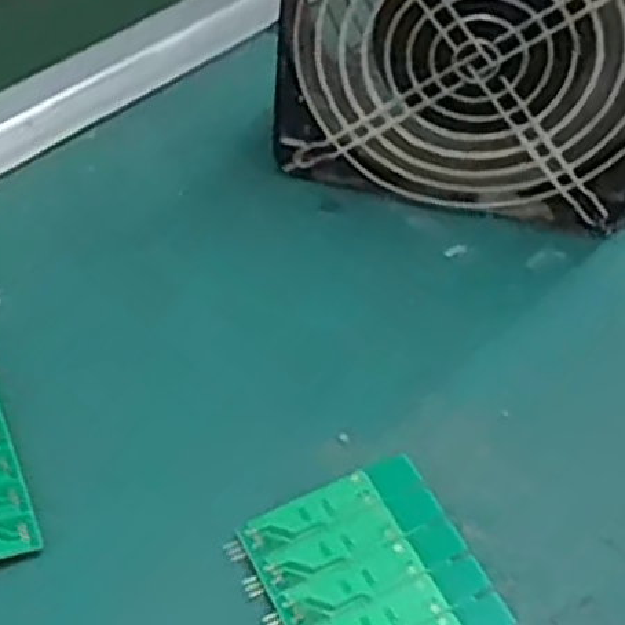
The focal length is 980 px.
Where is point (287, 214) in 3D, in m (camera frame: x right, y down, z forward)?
(-0.011, -0.041, 0.422)

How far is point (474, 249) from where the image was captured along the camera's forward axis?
0.416 m

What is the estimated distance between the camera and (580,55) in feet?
1.206

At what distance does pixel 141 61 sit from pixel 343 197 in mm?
120

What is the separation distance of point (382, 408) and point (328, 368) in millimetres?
27

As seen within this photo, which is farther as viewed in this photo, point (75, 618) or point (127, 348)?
point (127, 348)

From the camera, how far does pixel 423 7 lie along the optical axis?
36.2cm

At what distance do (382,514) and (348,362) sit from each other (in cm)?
7.6

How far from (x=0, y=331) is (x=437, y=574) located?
7.29 inches

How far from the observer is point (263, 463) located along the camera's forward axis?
0.340m

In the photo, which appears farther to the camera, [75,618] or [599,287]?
[599,287]

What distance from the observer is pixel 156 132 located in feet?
1.462

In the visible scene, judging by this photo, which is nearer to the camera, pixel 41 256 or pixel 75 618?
pixel 75 618

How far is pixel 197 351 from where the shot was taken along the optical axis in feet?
1.222

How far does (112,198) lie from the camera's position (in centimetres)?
42.4

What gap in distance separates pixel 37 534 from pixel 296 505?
0.279 ft

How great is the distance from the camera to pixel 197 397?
1.177 feet

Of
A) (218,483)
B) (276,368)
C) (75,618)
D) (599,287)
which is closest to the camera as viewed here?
(75,618)

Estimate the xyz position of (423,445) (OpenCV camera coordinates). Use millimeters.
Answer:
(39, 48, 348)

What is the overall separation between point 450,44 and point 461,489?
0.161m

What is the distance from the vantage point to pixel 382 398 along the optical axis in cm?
36.2

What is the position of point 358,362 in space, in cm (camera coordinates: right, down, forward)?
(1.7, 1.9, 37.4)

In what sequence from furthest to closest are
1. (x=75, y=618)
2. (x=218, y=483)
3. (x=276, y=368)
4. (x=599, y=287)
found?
(x=599, y=287) > (x=276, y=368) > (x=218, y=483) > (x=75, y=618)
